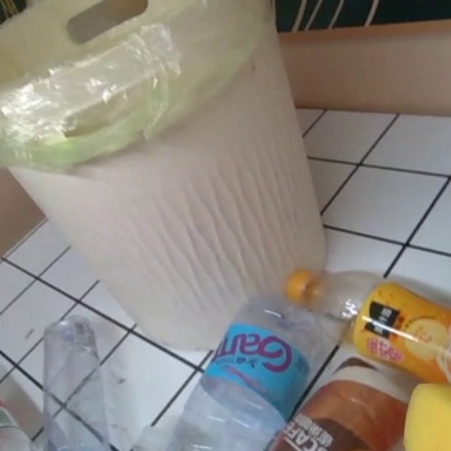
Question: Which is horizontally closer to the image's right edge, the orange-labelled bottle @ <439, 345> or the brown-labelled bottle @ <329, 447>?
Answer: The orange-labelled bottle.

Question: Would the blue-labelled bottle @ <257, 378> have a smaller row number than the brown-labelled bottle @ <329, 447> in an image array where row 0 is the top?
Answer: Yes.

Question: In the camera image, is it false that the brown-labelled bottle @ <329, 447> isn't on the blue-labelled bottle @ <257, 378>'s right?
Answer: Yes.

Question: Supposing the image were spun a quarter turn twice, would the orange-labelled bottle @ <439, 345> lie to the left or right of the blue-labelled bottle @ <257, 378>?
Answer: Left.

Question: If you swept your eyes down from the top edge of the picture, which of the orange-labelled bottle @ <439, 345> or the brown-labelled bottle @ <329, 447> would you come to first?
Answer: The orange-labelled bottle.

